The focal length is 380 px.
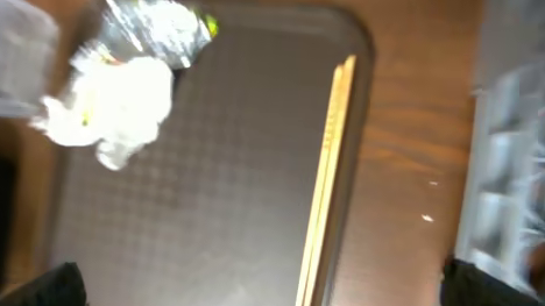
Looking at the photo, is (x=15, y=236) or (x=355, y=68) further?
(x=15, y=236)

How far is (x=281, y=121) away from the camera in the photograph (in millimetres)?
341

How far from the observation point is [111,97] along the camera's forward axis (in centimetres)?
33.0

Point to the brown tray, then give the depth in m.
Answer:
[200,216], 0.357 m

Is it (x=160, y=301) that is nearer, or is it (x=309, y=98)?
(x=309, y=98)

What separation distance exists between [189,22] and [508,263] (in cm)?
30.8

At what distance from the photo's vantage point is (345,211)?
0.334 m

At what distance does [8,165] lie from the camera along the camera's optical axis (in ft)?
1.305

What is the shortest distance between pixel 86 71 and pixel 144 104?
5.7cm

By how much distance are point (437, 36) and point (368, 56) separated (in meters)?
0.057

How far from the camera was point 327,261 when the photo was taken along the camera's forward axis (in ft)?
1.098

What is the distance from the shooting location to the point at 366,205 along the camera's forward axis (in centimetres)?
33.1

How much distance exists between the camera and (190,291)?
0.359 meters

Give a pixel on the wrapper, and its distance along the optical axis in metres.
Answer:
(154, 25), 0.340 metres

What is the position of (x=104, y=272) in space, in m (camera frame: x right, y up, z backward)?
(-0.172, -0.123, -0.377)

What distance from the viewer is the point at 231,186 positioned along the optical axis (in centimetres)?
35.1

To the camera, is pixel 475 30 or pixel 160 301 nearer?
pixel 475 30

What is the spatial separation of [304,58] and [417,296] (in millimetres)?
226

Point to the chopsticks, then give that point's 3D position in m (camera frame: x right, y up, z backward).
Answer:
(326, 192), at (0.047, -0.035, -0.334)

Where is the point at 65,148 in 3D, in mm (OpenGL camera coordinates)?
(-216, 5, -384)
